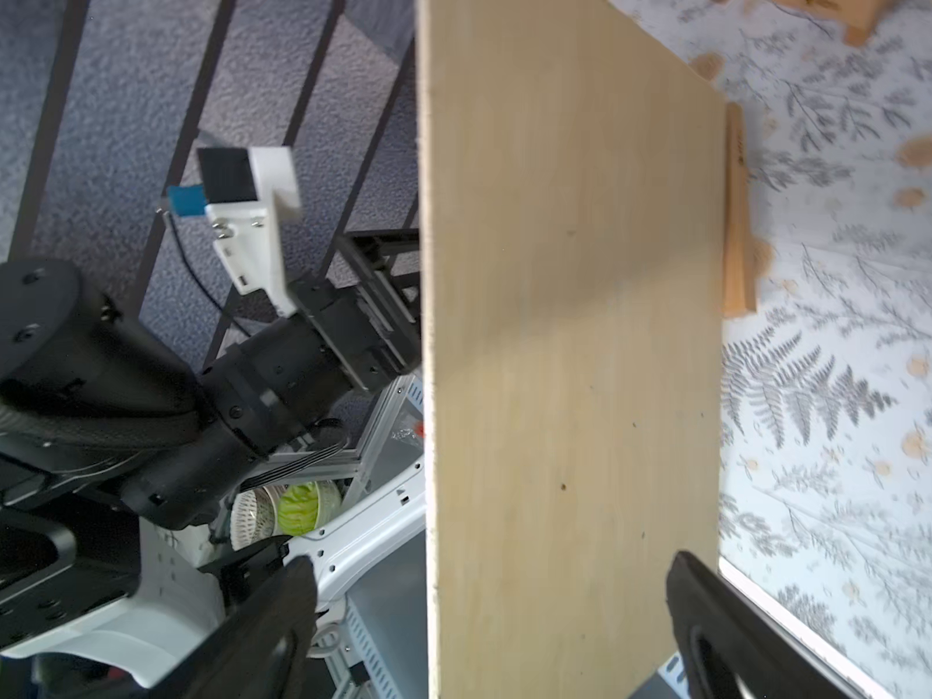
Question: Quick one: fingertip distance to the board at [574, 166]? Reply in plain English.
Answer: The fingertips are 8.2 in from the board at [574, 166].

